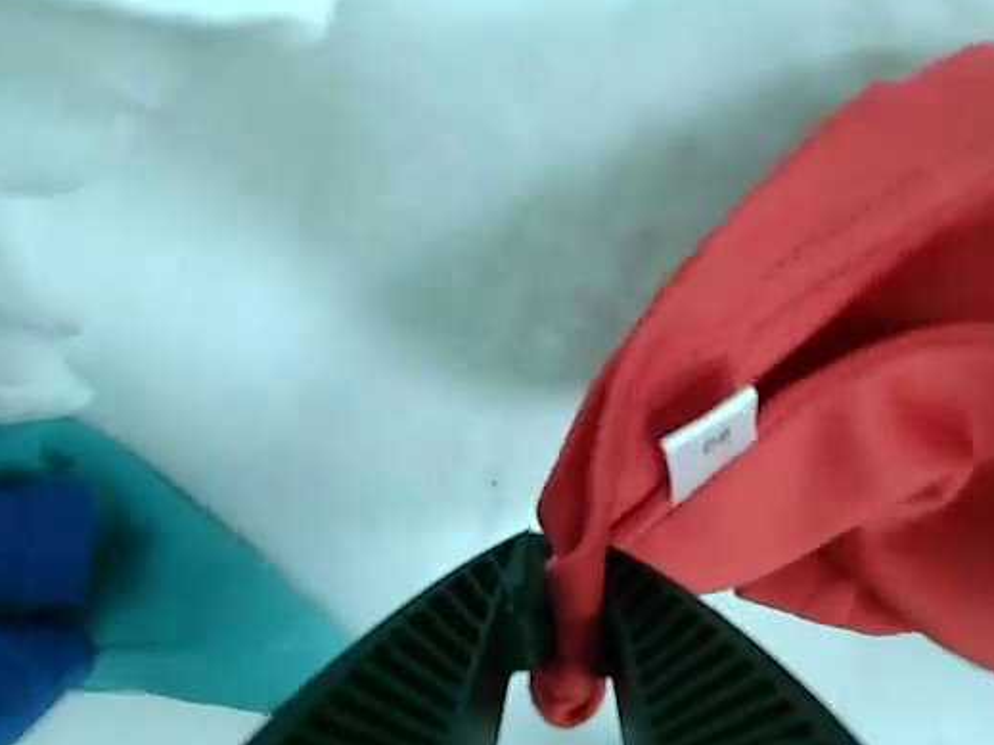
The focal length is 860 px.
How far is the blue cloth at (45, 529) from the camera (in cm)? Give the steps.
True size ≈ 2.4 cm
Edge pixels: (45, 481), (45, 611)
Apparent size = 611 - 481 = 130 px
Depth = focal length · true size / apparent size = 860 · 2.4 / 130 = 15.9 cm
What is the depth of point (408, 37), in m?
0.13
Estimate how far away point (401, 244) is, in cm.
14.5
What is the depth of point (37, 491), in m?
0.15
